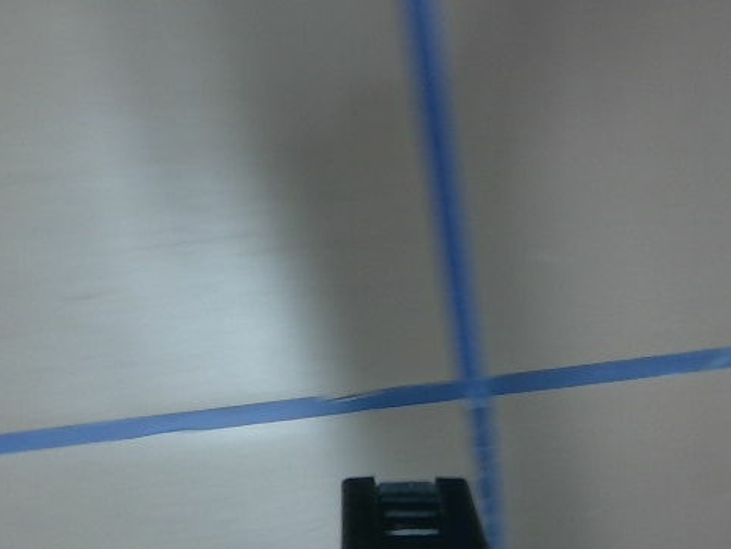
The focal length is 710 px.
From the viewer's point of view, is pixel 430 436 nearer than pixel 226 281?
No

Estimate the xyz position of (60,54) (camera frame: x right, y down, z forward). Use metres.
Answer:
(-0.107, -0.077, 0.245)

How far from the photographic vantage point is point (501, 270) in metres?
0.281

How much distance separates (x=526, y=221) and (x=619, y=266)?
43 millimetres

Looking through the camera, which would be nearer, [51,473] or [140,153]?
[140,153]

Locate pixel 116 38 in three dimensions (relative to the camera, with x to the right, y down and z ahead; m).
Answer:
(-0.087, -0.082, 0.243)

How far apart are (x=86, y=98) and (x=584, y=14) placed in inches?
7.01

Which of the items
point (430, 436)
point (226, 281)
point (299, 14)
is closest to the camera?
point (299, 14)

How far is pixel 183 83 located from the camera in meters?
0.250

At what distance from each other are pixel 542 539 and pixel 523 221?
0.515ft

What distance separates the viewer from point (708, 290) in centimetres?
28.7

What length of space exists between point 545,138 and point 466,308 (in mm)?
74

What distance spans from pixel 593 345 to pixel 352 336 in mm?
100

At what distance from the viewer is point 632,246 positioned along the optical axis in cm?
27.9

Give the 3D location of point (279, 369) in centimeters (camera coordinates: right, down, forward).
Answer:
(-3.6, 4.0, 29.5)

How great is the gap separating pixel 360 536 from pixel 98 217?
7.24 inches

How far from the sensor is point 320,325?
0.288m

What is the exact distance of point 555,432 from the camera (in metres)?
0.311

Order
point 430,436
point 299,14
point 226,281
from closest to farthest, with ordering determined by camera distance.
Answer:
point 299,14 → point 226,281 → point 430,436

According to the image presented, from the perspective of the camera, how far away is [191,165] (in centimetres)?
26.1

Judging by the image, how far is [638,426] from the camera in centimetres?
31.0

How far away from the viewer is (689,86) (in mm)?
256

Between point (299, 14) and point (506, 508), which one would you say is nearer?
point (299, 14)
